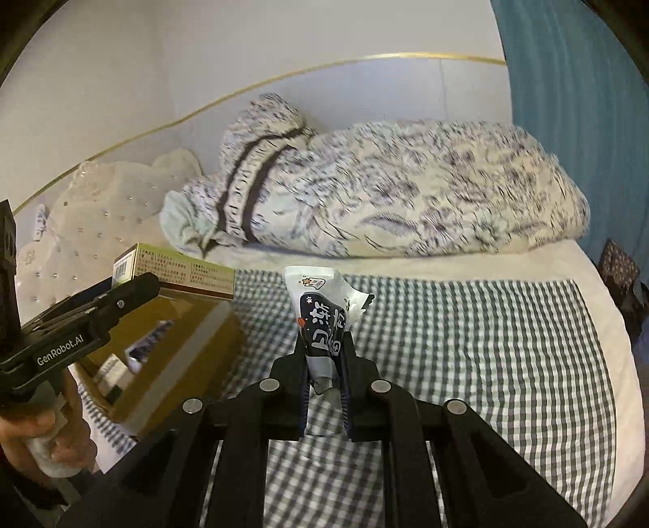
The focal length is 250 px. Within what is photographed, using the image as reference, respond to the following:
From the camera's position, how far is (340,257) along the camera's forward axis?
61.2 cm

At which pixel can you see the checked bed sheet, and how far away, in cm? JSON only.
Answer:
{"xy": [486, 345], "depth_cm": 32.6}

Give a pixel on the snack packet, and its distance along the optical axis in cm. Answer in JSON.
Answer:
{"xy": [323, 321], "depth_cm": 10.7}

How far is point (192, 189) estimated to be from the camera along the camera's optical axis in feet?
2.352

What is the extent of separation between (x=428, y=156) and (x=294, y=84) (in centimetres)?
89.7

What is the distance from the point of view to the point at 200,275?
0.641ft

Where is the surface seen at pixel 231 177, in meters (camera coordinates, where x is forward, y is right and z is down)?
(0.625, -0.256, -0.264)

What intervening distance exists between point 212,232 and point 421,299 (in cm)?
65.2

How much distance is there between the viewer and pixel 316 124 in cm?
114.5

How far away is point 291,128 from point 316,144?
115mm

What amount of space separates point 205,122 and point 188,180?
42.9cm

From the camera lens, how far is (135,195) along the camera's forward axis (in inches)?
44.68

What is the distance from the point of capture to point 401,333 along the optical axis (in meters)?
0.396

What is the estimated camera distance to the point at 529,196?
448 mm

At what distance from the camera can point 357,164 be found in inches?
22.87

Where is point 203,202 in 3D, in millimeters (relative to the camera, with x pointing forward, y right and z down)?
(674, -367, -211)

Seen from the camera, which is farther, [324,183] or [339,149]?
[339,149]

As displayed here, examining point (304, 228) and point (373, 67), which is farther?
point (373, 67)

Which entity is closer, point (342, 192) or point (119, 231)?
point (342, 192)
